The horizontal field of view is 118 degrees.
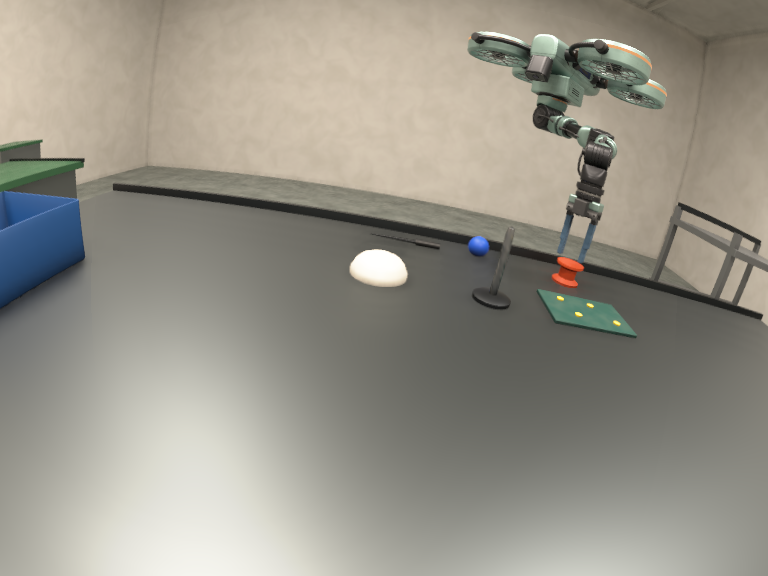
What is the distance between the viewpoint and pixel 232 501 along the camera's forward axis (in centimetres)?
25.1

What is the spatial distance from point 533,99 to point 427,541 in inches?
241.38

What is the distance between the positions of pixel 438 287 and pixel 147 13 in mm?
7538

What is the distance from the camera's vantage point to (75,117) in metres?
3.874

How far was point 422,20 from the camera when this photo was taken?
4670 millimetres

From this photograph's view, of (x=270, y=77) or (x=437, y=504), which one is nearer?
(x=437, y=504)

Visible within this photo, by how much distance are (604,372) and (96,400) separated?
0.685 meters

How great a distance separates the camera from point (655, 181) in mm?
5176

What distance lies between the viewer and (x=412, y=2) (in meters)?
4.553

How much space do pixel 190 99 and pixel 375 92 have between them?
11.051ft

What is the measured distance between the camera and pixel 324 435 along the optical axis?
0.339m

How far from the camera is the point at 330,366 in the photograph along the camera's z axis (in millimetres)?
439

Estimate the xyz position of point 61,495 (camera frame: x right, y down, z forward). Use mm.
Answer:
(-271, 175, 194)

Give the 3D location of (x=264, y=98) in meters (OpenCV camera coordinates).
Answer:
(-1.978, -3.137, 5.412)

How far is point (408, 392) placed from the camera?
41.8 centimetres

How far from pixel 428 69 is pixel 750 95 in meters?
5.225

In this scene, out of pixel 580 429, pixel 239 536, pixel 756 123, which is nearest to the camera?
pixel 239 536

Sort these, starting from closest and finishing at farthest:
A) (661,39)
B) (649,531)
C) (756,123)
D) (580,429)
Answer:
(649,531), (580,429), (756,123), (661,39)

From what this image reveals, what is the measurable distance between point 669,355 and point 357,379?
626 mm

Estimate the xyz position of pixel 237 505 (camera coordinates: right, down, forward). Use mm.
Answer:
(-118, 175, 249)

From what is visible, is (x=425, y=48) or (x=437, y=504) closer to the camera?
(x=437, y=504)

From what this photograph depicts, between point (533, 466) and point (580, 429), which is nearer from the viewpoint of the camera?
point (533, 466)

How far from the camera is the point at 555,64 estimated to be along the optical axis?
100.1cm
